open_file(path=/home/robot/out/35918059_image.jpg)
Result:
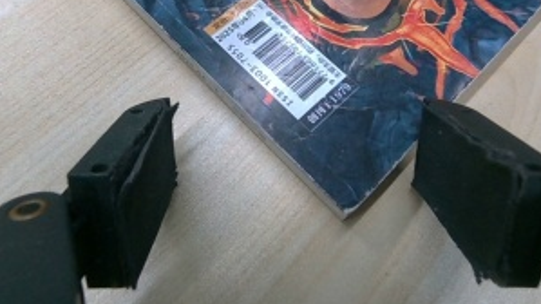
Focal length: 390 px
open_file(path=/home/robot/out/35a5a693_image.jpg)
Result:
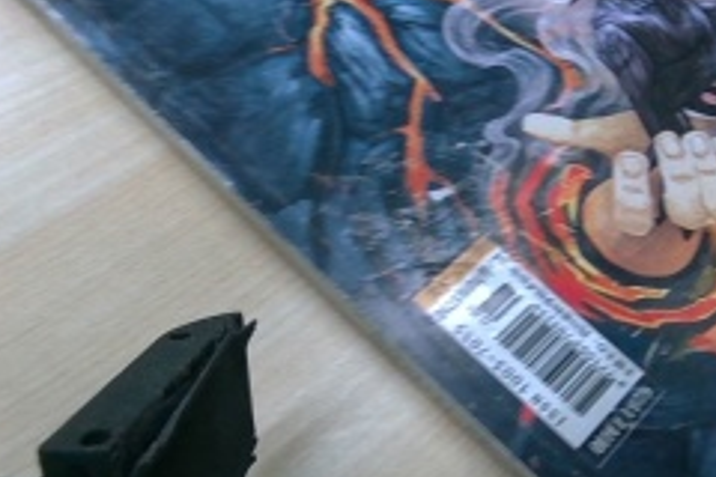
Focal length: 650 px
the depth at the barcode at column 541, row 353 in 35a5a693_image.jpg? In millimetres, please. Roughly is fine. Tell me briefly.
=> Approximately 122 mm.
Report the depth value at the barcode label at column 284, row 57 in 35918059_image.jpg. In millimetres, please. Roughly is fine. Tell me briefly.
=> Close to 119 mm.
